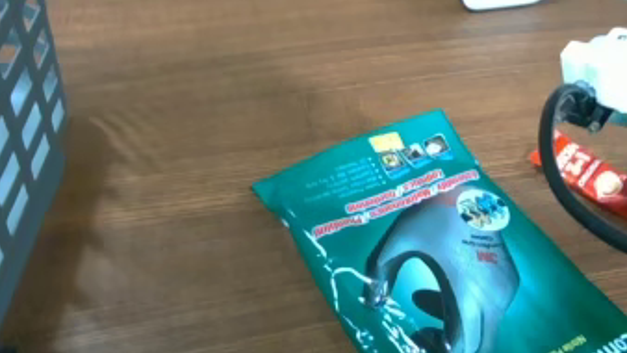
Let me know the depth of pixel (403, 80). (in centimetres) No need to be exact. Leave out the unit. 45
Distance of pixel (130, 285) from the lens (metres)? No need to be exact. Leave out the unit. 0.33
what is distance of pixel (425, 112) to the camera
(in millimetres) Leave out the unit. 429
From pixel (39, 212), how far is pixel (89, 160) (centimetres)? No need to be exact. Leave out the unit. 6
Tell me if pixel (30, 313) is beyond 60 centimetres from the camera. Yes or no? no
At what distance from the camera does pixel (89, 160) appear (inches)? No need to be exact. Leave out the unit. 16
